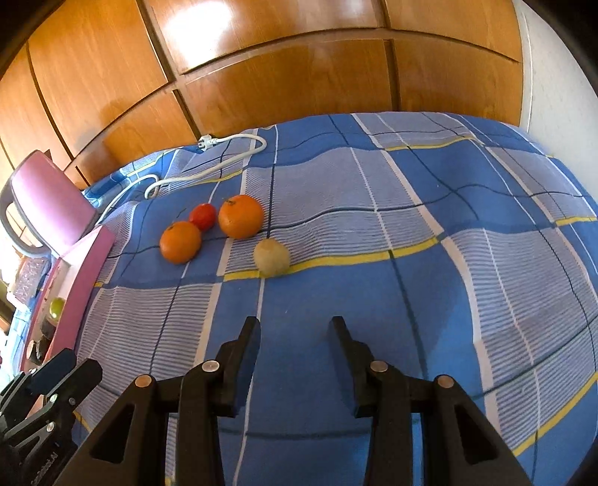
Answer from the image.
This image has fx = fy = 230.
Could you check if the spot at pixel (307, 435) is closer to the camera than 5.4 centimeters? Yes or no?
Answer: no
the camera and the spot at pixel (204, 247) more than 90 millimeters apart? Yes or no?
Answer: yes
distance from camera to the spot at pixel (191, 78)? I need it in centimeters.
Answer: The camera is 28.9 centimeters from the spot at pixel (191, 78).
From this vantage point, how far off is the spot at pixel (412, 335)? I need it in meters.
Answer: Looks like 0.108 meters.
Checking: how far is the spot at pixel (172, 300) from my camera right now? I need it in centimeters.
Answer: Maybe 17.0 centimeters.
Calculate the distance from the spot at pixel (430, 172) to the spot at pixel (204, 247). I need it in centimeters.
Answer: 23.7 centimeters
